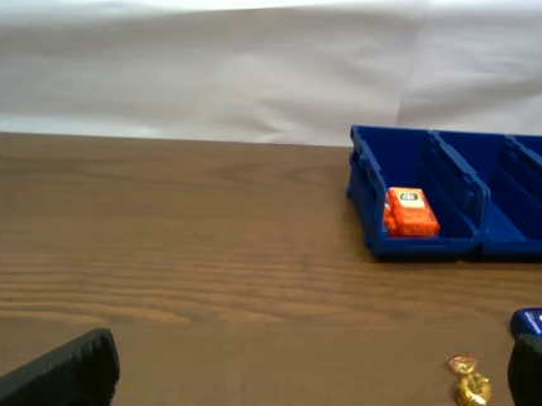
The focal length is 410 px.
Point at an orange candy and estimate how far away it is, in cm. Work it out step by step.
Pixel: (409, 219)
Endpoints: (384, 211), (432, 211)
Apparent size = 432 - 384 = 48 px
Actual size: about 4.6 cm
Distance = focal length * actual size / apparent size = 410 * 4.6 / 48 = 39.3 cm
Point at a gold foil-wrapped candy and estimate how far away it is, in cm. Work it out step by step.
Pixel: (473, 387)
Endpoints: (457, 402), (490, 389)
Apparent size = sqrt((490 - 457)^2 + (402 - 389)^2) = 35 px
Actual size: about 2.5 cm
Distance = focal length * actual size / apparent size = 410 * 2.5 / 35 = 29.3 cm
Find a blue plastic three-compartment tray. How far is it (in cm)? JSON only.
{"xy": [532, 196], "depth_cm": 44.2}
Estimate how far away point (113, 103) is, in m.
0.575
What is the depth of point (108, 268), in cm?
35.9
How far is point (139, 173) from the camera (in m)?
0.510
